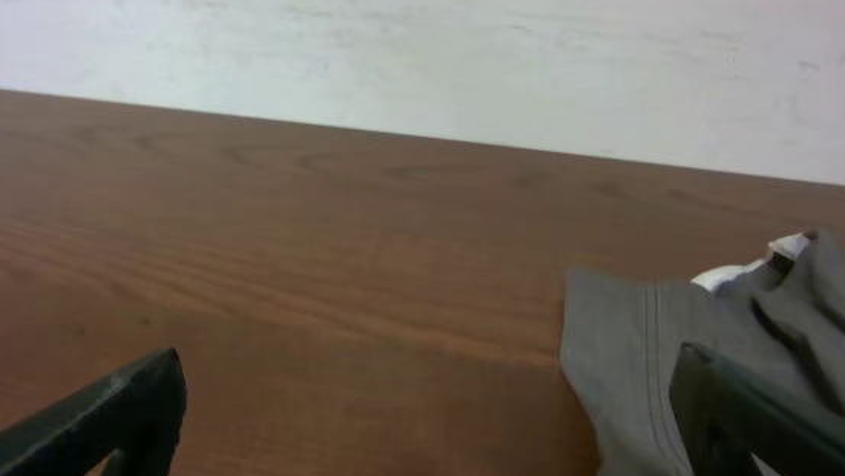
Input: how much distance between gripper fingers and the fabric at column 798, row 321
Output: 13.0in.
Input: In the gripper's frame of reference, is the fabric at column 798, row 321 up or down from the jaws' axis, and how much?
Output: Down by 5.0in.
